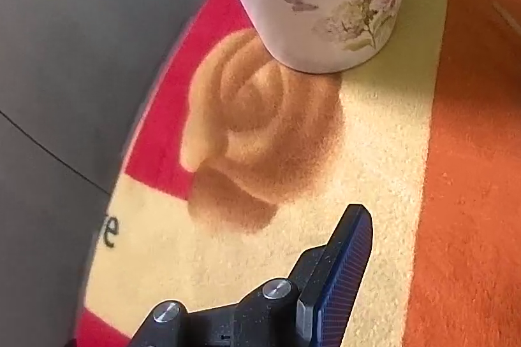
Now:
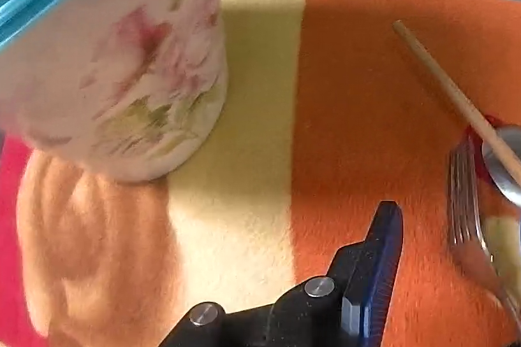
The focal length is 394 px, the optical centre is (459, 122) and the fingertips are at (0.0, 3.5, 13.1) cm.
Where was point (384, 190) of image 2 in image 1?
[496, 104]
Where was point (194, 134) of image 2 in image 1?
[372, 46]
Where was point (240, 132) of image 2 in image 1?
[400, 55]
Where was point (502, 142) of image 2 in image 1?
out of view
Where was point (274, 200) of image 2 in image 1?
[421, 97]
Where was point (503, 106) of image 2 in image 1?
out of view
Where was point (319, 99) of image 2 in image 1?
[458, 43]
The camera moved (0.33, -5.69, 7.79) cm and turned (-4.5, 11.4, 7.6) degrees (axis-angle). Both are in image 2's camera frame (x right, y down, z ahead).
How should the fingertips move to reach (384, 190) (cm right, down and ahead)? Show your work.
In image 1: (496, 104)
Lens distortion: small
Corrected for the turn = (496, 104) rotated by (4.5, -11.4, -7.6) degrees = (413, 73)
Parallax in y = 73 - 190 = -117 px
Pixels from centre = 73 - 122 = -49 px
Depth = (focal length * move down - pixels from centre * move ahead) / parallax = (394 * (-5.69) - (-49) * 7.79) / (-117) = (-2241.86 - (-381.71)) / (-117) = -1860.15 / (-117) = 15.9 cm
Right of the camera = (x - centre x) * depth / focal length = (384 - 459) * 15.9 / 394 = -3.0 cm
Down from the camera = (y - centre y) * depth / focal length = (190 - 122) * 15.9 / 394 = 2.7 cm
Offset = (right, down, depth) - fingertips = (-3.0, 2.7, 15.9) - (0.0, 3.5, 13.1) = (-3.0, -0.8, 2.8) cm
Between the fingers? no
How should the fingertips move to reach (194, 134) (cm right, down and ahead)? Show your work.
In image 1: (372, 46)
Lens distortion: large, but it mostly cancels out here
Corrected for the turn = (372, 46) rotated by (4.5, -11.4, -7.6) degrees = (270, 26)
Parallax in y = 26 - 134 = -108 px
Pixels from centre = 26 - 122 = -96 px
Depth = (focal length * move down - pixels from centre * move ahead) / parallax = (394 * (-5.69) - (-96) * 7.79) / (-108) = (-2241.86 - (-747.84)) / (-108) = -1494.02 / (-108) = 13.8 cm
Right of the camera: about -11.1 cm
Down from the camera: about 0.5 cm
Offset = (right, down, depth) - fingertips = (-11.1, 0.5, 13.8) - (0.0, 3.5, 13.1) = (-11.1, -3.0, 0.7) cm
Between the fingers? no
